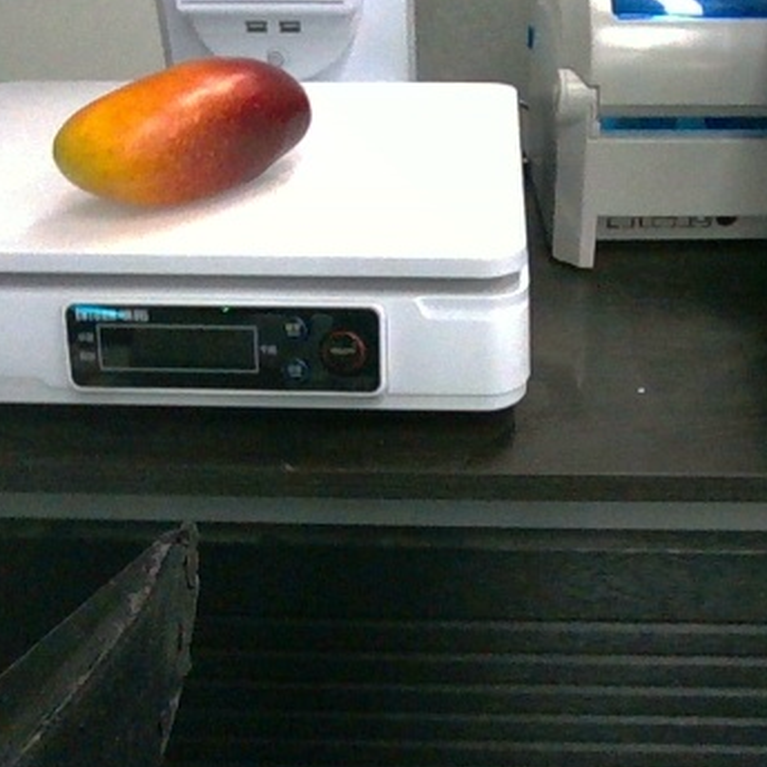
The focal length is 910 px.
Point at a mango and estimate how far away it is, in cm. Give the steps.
Pixel: (179, 130)
Opposite edges: (69, 181), (301, 88)
Size in the image = √((301 − 69)² + (181 − 88)²) = 250 px
True size ≈ 11.2 cm
Depth = focal length × true size ÷ size in the image = 910 × 11.2 ÷ 250 = 40.8 cm
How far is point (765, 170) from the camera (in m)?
0.522
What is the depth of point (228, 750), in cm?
45.6
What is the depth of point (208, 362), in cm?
37.3
